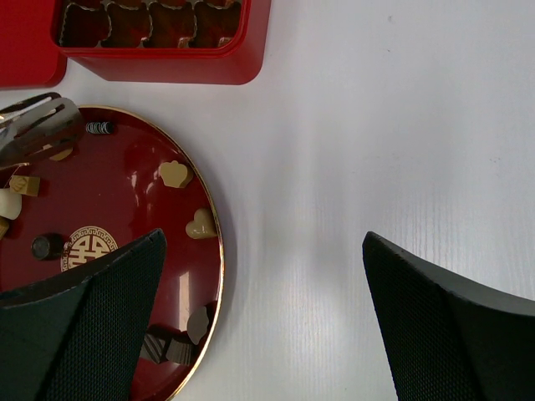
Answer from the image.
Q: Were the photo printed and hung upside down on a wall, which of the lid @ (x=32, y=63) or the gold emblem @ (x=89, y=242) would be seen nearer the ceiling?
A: The gold emblem.
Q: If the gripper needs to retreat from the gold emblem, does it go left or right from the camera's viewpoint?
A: Right.
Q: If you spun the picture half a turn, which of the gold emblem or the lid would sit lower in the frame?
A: The lid.
